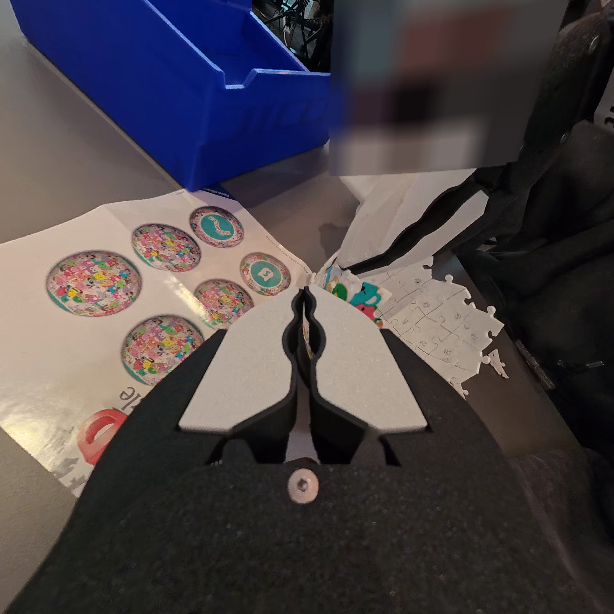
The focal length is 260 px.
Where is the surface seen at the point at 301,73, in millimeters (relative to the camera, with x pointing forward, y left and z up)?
(202, 5, 183)

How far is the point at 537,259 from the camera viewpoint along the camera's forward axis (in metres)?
0.406

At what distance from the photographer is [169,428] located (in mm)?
63

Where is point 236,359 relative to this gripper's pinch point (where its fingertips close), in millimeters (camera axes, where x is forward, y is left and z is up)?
(-61, 21, -26)

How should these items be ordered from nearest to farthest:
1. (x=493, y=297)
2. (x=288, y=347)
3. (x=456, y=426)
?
(x=456, y=426), (x=288, y=347), (x=493, y=297)

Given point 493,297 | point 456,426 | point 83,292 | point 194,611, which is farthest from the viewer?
point 493,297

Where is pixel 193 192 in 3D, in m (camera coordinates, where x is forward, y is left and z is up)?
(0.228, 0.101, 0.102)

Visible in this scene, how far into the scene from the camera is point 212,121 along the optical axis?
173 mm

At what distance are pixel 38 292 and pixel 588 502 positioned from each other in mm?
563

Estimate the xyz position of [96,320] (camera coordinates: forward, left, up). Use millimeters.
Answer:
(150, 122, -8)

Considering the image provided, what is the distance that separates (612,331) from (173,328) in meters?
0.497

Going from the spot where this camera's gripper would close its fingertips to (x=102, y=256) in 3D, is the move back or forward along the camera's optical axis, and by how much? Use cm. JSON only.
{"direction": "forward", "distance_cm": 2.3}

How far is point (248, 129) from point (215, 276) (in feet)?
0.405

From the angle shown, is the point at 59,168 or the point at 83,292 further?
the point at 59,168

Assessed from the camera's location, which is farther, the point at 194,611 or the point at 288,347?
the point at 288,347

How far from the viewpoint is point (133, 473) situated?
2.14 inches

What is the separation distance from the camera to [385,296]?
0.387 feet

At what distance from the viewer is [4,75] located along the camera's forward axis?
0.191m

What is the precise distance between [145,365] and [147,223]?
107 mm

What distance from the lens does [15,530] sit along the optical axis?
10.4 centimetres

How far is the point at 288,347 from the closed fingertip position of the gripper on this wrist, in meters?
0.054

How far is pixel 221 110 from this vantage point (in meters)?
0.169

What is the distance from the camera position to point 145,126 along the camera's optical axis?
20.2 cm

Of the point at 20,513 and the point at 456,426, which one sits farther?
the point at 20,513

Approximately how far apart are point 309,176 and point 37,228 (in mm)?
274

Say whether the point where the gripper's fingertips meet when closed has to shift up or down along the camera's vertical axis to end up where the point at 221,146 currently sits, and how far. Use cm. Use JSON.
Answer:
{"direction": "up", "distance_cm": 11.6}
